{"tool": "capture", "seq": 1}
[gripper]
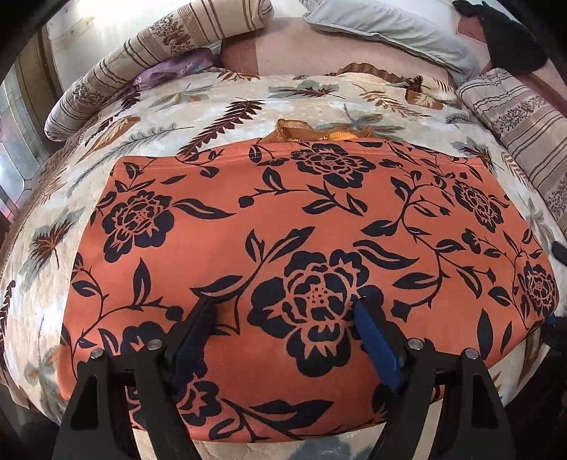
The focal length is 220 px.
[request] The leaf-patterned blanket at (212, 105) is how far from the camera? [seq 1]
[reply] 326 millimetres.
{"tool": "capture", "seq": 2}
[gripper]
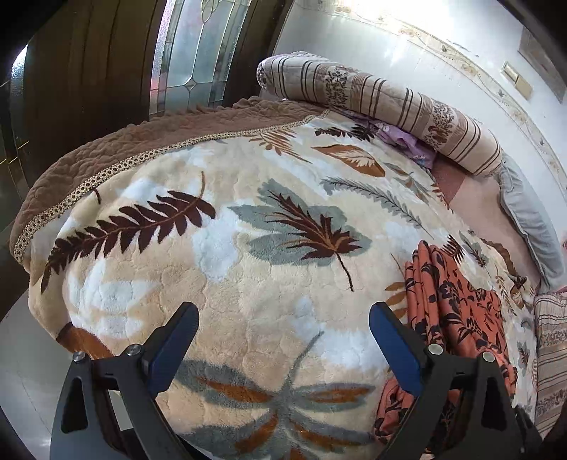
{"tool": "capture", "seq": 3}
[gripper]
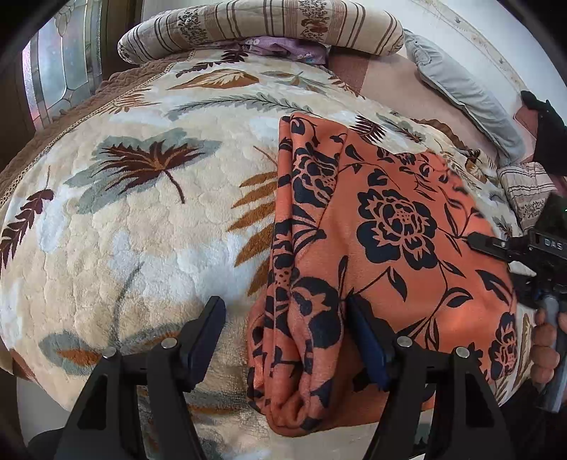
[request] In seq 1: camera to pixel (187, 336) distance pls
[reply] Approximately 78 millimetres.
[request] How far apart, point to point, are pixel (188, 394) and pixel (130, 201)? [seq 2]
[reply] 183 millimetres or so.
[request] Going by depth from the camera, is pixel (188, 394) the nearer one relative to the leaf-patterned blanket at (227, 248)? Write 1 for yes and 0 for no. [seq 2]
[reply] 1
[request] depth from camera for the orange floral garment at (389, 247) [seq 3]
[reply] Roughly 126 millimetres.
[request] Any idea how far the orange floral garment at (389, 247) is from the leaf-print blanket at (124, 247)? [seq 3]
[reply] It comes to 177 millimetres.
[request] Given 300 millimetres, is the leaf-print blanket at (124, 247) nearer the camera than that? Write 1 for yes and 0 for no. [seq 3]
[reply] 1
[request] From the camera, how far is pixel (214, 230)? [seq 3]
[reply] It's about 147 millimetres away.
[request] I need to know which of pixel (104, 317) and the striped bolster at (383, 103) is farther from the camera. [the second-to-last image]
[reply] The striped bolster at (383, 103) is further.
